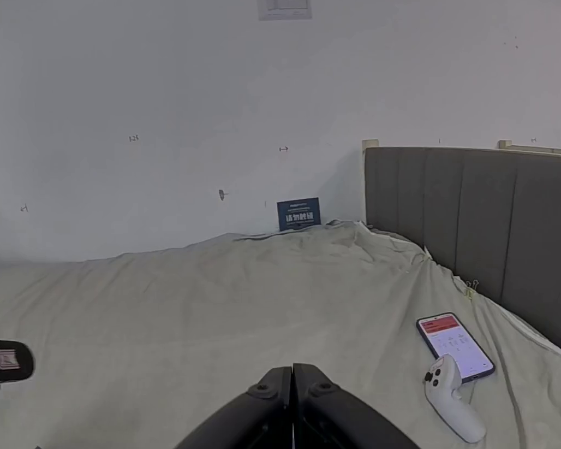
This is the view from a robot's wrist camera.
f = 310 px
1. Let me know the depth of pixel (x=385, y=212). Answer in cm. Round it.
100 cm.
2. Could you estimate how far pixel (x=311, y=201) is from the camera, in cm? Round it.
130 cm.
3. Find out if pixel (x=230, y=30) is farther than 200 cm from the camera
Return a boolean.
False
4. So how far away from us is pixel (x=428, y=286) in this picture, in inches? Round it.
23 in.
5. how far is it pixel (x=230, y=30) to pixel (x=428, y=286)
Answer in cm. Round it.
118 cm.
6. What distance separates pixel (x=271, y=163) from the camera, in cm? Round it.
125 cm.
